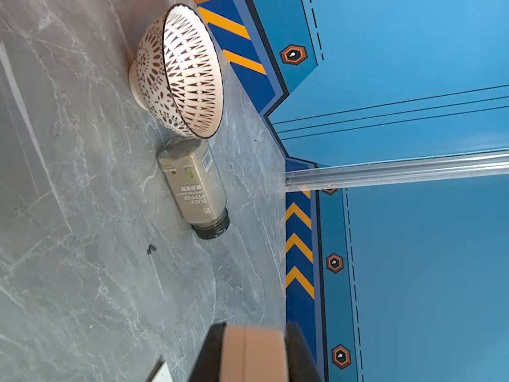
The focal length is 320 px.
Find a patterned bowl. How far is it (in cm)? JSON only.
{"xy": [187, 85], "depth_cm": 35.0}
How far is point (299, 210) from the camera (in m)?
0.92
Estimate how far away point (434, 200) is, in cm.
81.5
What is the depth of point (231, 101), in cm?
53.7
